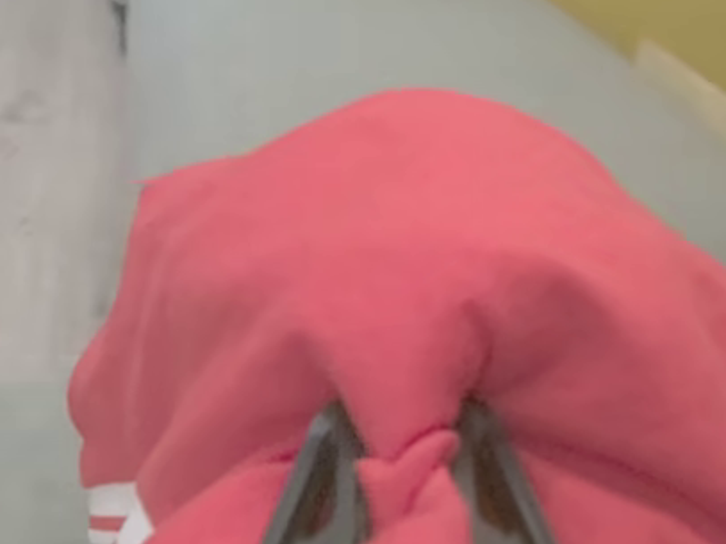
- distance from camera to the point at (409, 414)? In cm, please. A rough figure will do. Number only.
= 9
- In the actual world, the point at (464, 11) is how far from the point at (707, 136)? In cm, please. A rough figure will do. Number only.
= 30
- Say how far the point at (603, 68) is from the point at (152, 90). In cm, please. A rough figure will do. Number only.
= 46
